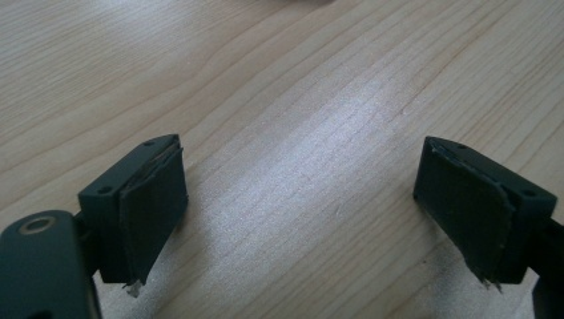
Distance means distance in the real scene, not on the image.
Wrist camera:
[INFO] measured distance the point at column 104, row 186 to the point at column 139, row 103: 64 mm
[INFO] farther from viewpoint the point at column 414, row 188 vs the point at column 504, row 55: the point at column 504, row 55
[INFO] the point at column 252, row 60 camera distance: 127 mm
[INFO] lens-to-point at column 139, row 103 distance: 117 mm
[INFO] camera-to-point at column 286, row 136 distance: 113 mm
[INFO] lens-to-point at column 104, row 186 distance: 63 mm
[INFO] measured depth of the point at column 148, row 28: 134 mm
